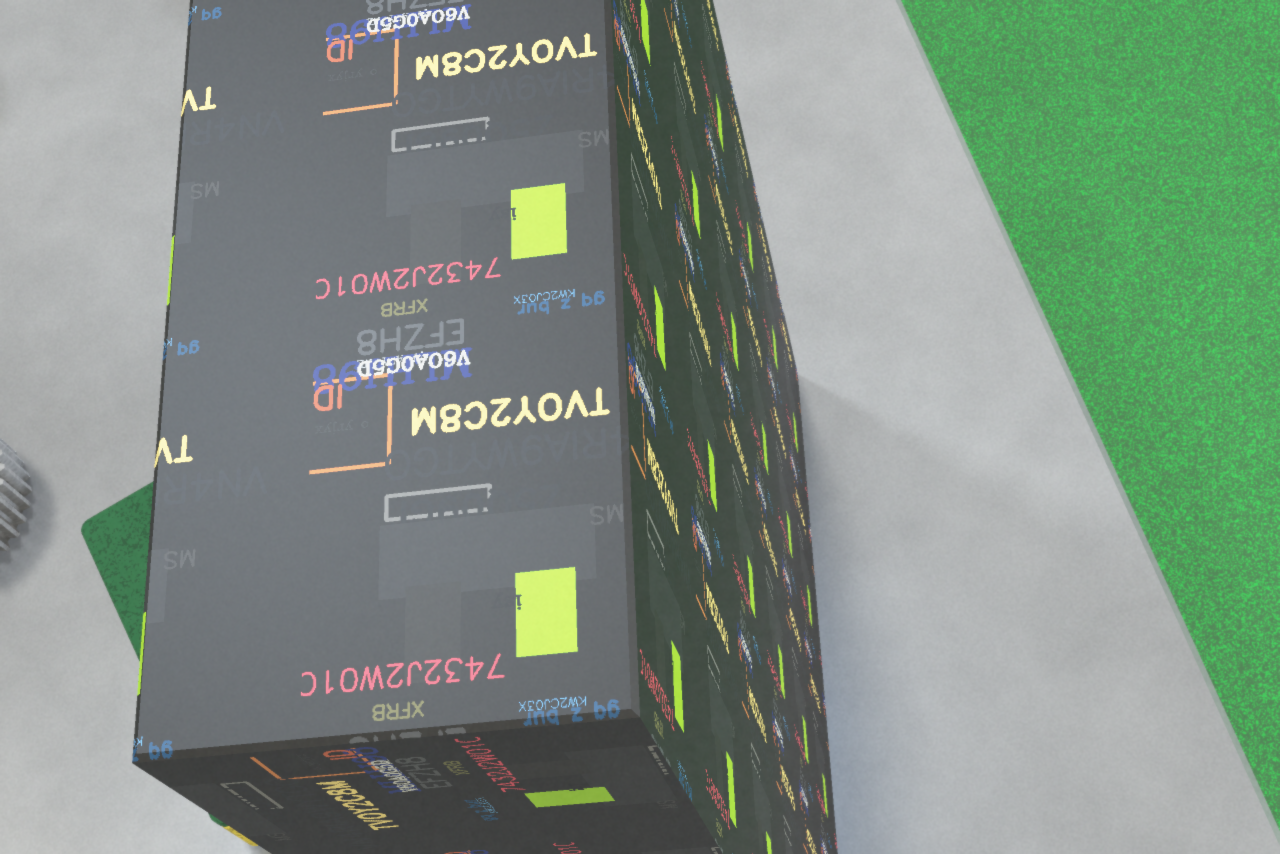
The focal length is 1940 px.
In the real scene, the surface at (x=344, y=751) and the surface at (x=690, y=189) are separated by 14 centimetres, point to point.
The picture puts the surface at (x=578, y=441) at a depth of 22 centimetres.
The range from the camera to the surface at (x=451, y=816) is 24 centimetres.
Comparing the surface at (x=761, y=170) and the surface at (x=476, y=301), the smaller distance from the camera belongs to the surface at (x=476, y=301).
For the surface at (x=690, y=189) versus the surface at (x=783, y=559), closer to the camera is the surface at (x=690, y=189).
